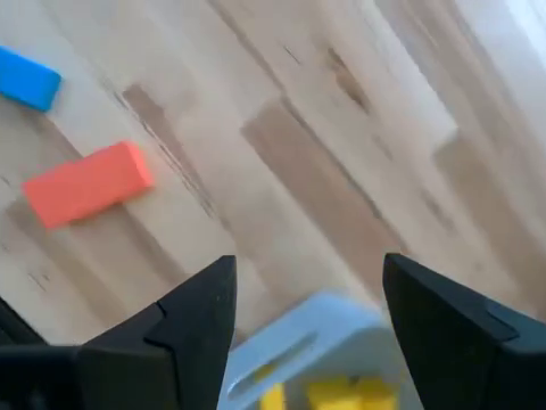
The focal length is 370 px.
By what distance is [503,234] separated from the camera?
0.941 ft

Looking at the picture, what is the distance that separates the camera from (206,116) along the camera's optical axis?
244 millimetres

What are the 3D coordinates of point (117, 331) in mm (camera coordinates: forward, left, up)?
(64, 27, -22)

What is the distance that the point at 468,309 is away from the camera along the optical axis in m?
0.07

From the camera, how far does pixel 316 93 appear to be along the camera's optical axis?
255 mm

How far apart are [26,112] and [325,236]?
8.15 inches

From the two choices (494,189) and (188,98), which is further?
(494,189)

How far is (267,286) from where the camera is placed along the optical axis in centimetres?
25.8

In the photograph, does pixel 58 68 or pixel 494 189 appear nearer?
pixel 58 68

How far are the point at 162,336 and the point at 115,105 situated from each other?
0.21 metres

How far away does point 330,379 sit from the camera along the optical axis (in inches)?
10.57

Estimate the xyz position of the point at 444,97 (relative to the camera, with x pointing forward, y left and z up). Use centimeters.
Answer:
(27.1, -12.7, 8.0)

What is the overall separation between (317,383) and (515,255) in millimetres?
186

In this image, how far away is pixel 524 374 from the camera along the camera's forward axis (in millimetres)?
53

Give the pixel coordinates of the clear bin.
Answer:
(296,330)

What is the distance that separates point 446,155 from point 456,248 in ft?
0.24

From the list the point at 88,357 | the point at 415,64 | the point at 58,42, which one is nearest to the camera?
the point at 88,357

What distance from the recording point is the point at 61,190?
206 millimetres
